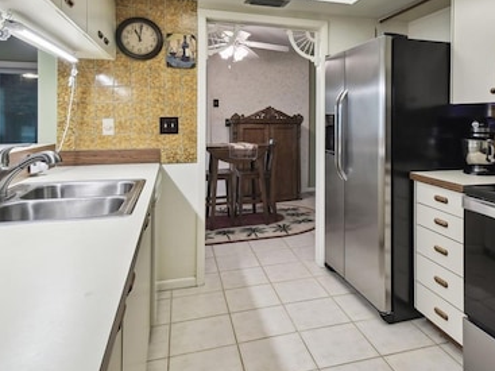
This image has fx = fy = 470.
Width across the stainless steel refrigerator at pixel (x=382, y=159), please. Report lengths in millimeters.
828mm.

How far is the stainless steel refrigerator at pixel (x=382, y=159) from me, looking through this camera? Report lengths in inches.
110.1in.

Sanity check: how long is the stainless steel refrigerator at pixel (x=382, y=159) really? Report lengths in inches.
63.9in.

